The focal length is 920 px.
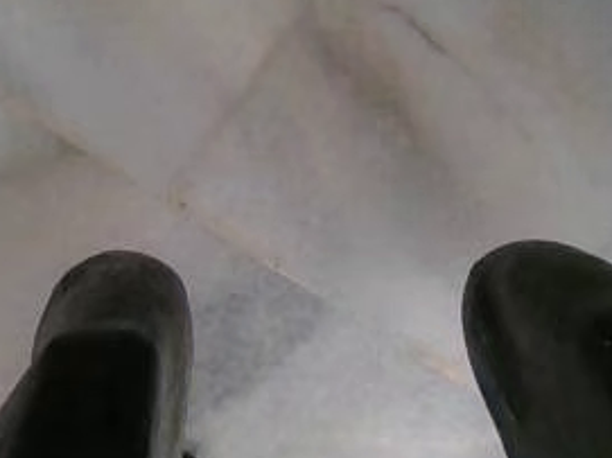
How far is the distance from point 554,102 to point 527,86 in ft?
0.07

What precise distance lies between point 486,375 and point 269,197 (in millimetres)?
565

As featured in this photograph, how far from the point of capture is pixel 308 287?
2.184 ft

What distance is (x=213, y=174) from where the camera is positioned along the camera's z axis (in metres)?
0.67

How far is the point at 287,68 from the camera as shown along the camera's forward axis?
67.7 centimetres

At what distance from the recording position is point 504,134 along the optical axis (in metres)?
0.69

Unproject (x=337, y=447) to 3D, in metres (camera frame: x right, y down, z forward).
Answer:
(0.022, 0.157, 0.659)

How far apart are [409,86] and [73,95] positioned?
246 millimetres

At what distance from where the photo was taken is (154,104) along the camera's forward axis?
26.13 inches

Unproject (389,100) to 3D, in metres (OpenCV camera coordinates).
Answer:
(0.060, -0.094, 0.683)

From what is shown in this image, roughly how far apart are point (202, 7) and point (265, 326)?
0.24 metres

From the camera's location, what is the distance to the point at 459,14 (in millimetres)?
694

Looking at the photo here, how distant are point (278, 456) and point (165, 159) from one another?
0.23 m

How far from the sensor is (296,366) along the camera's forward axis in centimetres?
66.0

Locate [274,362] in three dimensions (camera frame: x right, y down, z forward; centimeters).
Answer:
(-2.3, 9.6, 65.9)

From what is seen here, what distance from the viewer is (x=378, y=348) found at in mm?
668

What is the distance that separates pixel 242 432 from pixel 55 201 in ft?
0.70

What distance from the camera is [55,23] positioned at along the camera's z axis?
660mm
